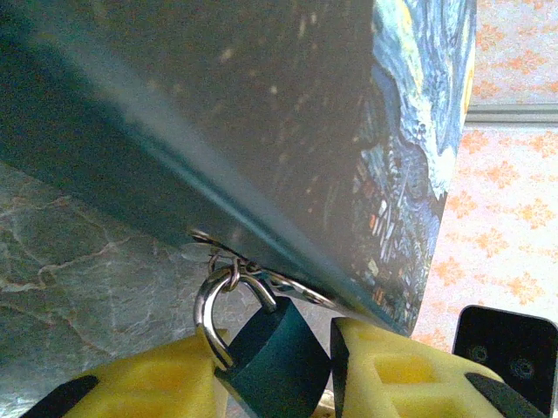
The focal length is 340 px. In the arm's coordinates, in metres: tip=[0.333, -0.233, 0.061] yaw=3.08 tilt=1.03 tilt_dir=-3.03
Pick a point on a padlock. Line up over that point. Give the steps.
Padlock: at (270, 361)
Spot straight below the gripper: (279, 336)
Error right in the image: about -0.014 m
Error up in the image: about 0.006 m, ignoring height (the point only appears below the landing spot because of the viewpoint)
Image right, in the arm's axes = (cos(yaw), sin(yaw)) = (cos(3.08), sin(3.08)) = (-0.998, 0.062)
Image up, in the arm's axes = (-sin(yaw), cos(yaw)) = (-0.062, -0.998)
Move = error right * image right + error up * image up = -0.014 * (-0.998, 0.062) + 0.006 * (-0.062, -0.998) = (0.014, -0.007) m
Target = tip + move = (0.333, -0.233) + (0.014, -0.007) = (0.347, -0.240) m
Distance to move = sqrt(0.014^2 + (-0.007)^2) = 0.016 m
Lined up before the move (within 0.02 m)? 0.016 < 0.02, so yes
